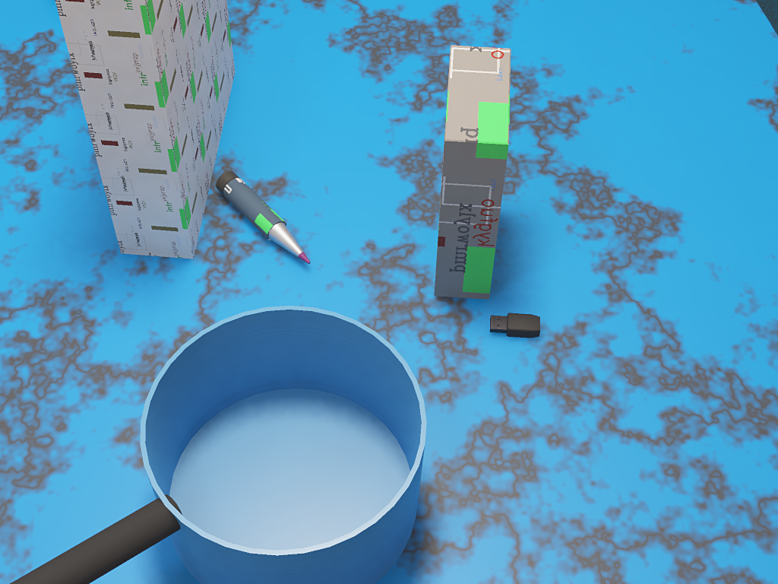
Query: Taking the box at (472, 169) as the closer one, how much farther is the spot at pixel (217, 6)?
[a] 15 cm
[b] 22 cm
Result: [a]
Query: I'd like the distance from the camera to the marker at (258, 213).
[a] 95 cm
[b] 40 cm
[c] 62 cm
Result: [a]
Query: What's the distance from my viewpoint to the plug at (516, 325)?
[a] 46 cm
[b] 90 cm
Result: [b]
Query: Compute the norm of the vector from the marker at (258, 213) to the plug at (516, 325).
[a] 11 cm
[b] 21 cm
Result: [b]
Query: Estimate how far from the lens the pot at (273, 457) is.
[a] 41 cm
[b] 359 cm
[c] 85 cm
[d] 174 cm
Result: [c]
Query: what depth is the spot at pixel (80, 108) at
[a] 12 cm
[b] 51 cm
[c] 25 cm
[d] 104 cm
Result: [d]
